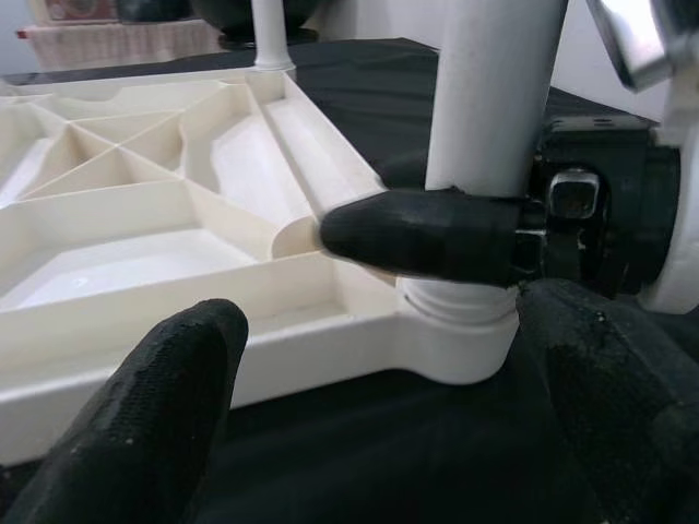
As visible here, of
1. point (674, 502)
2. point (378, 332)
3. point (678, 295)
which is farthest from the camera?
point (378, 332)

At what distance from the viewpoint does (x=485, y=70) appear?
13.1 centimetres

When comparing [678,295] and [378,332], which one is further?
[378,332]

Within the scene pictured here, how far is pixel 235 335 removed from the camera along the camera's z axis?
0.304 ft

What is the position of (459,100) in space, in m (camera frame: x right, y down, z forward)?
(0.033, -0.051, 0.139)

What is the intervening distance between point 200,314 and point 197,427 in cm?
2.2

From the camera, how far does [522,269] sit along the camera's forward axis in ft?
0.423

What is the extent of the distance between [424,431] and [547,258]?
0.088 m

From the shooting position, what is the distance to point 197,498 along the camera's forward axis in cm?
7.3

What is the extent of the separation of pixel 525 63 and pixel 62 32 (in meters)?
1.261

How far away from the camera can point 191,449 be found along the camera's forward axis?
0.070 m

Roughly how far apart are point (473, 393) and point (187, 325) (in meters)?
0.143

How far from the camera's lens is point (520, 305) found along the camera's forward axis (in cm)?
9.9

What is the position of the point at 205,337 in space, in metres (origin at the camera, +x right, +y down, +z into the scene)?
(-0.027, 0.013, 0.080)

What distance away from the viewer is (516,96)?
5.23 inches

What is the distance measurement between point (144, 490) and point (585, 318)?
0.239 ft

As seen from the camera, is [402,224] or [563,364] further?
[402,224]

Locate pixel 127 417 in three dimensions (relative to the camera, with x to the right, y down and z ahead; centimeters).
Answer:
(-3.1, 2.1, 6.0)

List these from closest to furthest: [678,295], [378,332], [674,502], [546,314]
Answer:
[674,502]
[546,314]
[678,295]
[378,332]

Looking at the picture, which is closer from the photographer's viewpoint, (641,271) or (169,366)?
(169,366)

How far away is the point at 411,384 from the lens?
191 mm

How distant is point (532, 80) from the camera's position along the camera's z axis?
0.430ft

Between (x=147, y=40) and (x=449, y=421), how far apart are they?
1.260m
